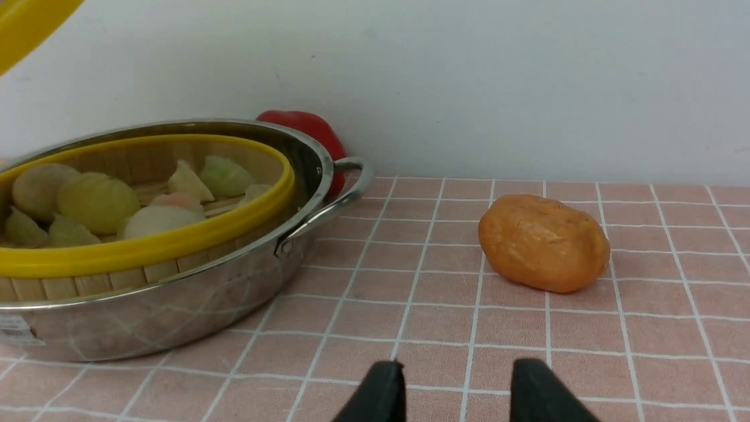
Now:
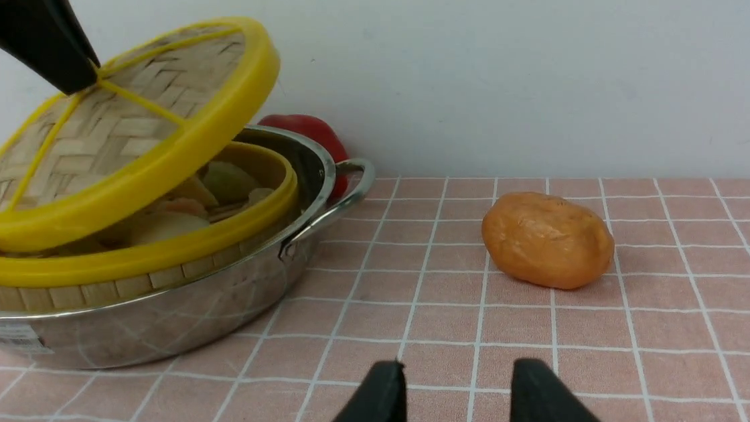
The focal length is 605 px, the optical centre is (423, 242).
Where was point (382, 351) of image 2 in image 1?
[376, 350]
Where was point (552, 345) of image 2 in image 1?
[546, 348]
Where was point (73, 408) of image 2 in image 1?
[63, 400]
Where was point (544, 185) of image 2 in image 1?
[540, 188]
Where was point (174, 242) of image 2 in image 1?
[170, 236]
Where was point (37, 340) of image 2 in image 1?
[29, 331]
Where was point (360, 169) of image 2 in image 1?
[358, 167]
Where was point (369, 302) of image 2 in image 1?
[364, 301]
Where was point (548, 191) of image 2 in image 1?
[544, 194]
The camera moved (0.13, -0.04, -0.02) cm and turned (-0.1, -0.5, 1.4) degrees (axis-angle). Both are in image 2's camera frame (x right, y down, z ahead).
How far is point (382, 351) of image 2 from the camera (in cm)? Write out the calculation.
Match in image 1: (376, 350)
Lens distortion: small
Without the rotation = (376, 350) rotated by (0.1, 0.5, -1.4) degrees = (384, 350)
Parallax in x = 384 − 382 = 2 px, too small to triangulate
Depth by eye ≈ 35.2 cm
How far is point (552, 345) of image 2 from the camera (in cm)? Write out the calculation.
Match in image 1: (546, 348)
Lens distortion: small
Without the rotation = (546, 348) rotated by (0.1, 0.5, -1.4) degrees = (554, 344)
Parallax in x = 554 − 552 = 2 px, too small to triangulate
Depth by eye ≈ 34.8 cm
